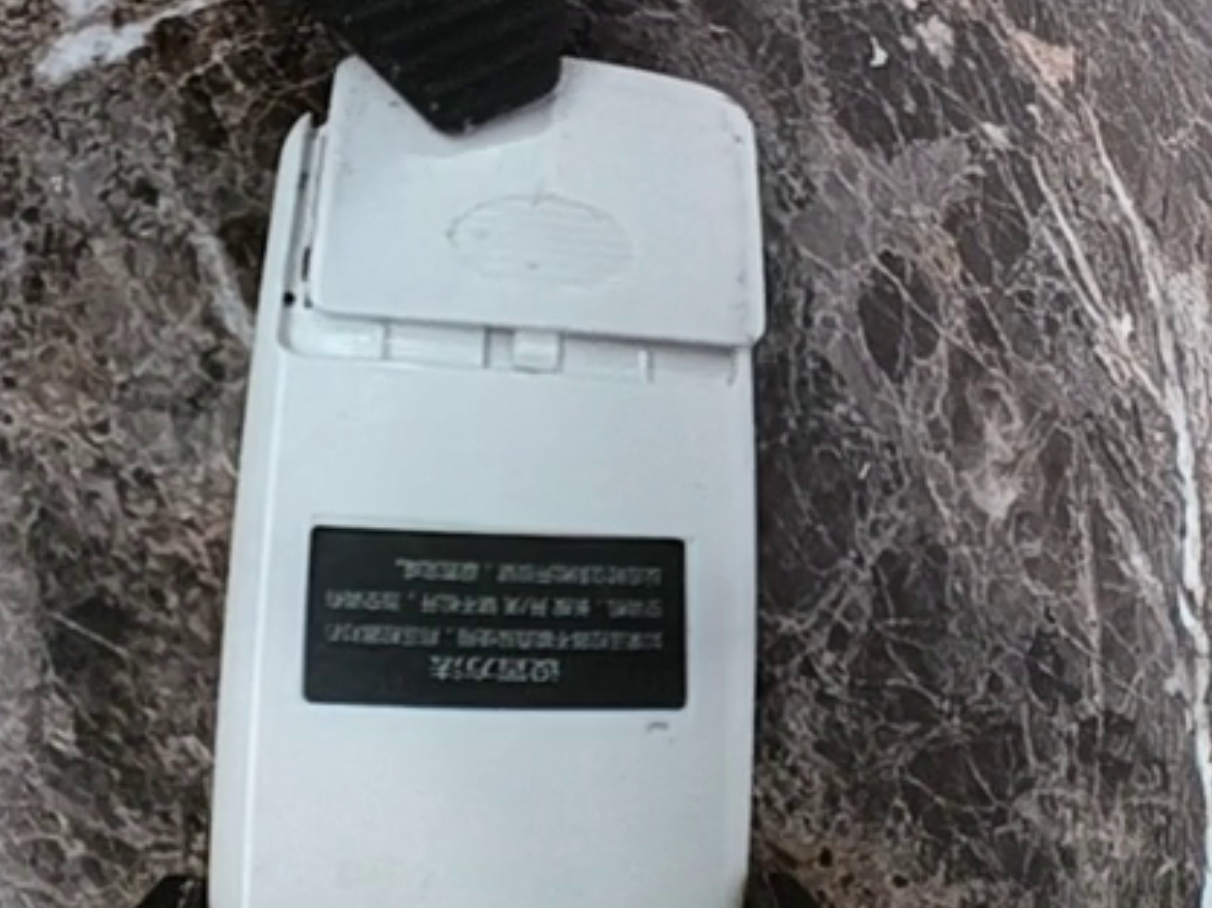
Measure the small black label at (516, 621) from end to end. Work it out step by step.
Physical size: about 3.6 cm
Edge pixels: (310, 614), (686, 628)
Apparent size = sqrt((686 - 310)^2 + (628 - 614)^2) = 376 px
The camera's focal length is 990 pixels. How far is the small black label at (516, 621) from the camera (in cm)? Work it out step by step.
Depth = focal length * physical size / apparent size = 990 * 3.6 / 376 = 9.5 cm
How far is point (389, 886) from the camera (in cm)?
8.5
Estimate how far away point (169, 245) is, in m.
0.116
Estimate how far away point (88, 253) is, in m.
0.114
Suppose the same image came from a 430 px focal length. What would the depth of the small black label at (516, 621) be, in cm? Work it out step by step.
Depth = focal length * physical size / apparent size = 430 * 3.6 / 376 = 4.1 cm
